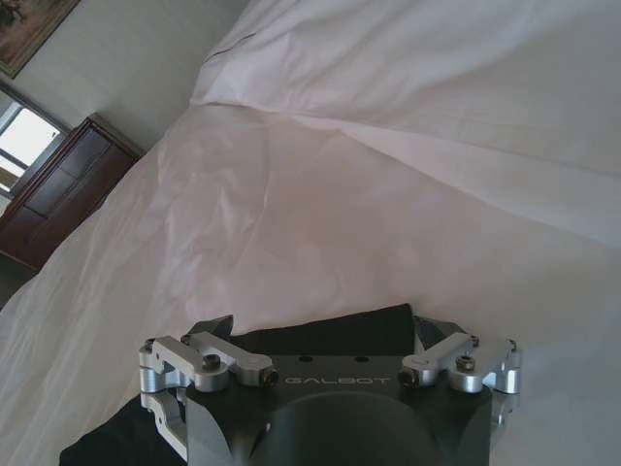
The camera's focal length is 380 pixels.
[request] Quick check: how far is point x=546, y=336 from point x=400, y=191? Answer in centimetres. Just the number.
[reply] 14.7
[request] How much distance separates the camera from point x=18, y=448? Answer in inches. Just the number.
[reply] 19.0
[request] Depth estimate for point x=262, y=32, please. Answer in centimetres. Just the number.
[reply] 55.2
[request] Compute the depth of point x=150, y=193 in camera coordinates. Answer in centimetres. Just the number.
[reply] 85.6
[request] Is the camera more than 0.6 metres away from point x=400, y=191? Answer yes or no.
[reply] No
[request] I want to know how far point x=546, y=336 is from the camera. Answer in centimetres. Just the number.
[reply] 16.0
